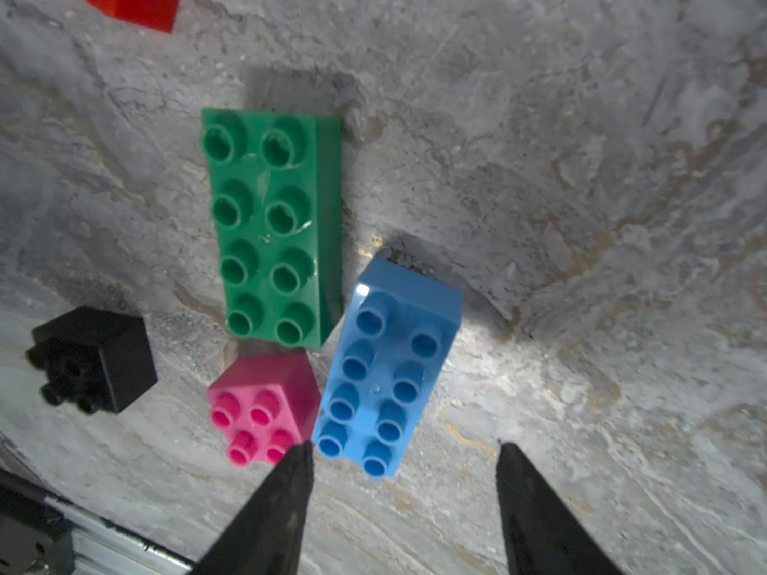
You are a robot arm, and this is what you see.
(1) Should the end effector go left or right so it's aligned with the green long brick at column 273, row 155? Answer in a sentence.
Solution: In the photo, the green long brick at column 273, row 155 is found to the left of the gripper.
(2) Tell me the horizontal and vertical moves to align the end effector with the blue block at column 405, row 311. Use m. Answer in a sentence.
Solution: The lateral and vertical move bringing the gripper in line with the blue block at column 405, row 311 is 0.001 metres left and 0.034 metres up.
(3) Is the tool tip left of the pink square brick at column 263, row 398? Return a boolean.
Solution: false
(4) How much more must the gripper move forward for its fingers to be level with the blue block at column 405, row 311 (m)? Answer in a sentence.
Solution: The forward offset of the blue block at column 405, row 311 from the gripper's fingertips along the approach axis is 0.020 metres.
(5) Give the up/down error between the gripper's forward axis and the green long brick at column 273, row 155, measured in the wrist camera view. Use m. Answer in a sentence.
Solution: Aligning the fingers with the green long brick at column 273, row 155, as seen in the wrist camera, takes a vertical move of 0.072 metres up.
